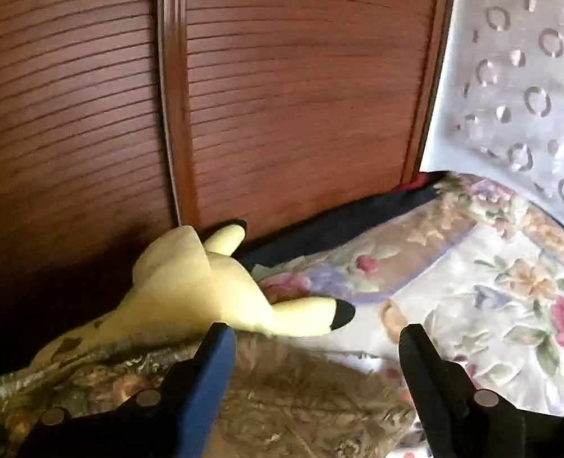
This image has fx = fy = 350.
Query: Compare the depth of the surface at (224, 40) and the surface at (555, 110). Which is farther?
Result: the surface at (555, 110)
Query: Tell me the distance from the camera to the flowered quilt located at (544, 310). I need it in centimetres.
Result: 56.9cm
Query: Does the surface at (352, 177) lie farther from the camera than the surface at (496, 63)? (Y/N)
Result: N
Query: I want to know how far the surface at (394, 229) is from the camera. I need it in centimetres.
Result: 72.3cm
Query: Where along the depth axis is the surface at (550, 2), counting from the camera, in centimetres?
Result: 91.6cm
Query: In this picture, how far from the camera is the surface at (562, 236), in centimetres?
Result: 76.4cm
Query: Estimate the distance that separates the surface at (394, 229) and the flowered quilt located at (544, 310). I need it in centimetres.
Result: 38.5cm
